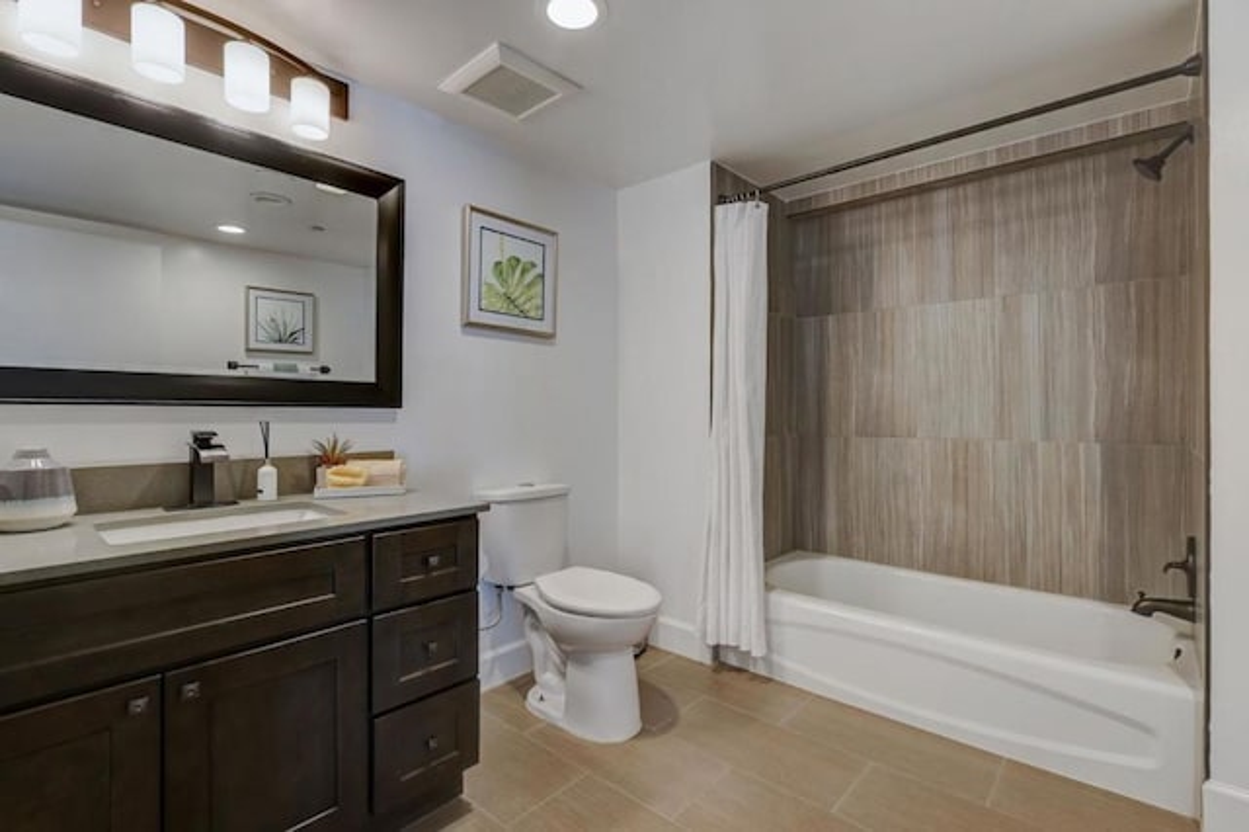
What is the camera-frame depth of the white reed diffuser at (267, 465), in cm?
171.8
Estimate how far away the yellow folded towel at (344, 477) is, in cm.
183.4
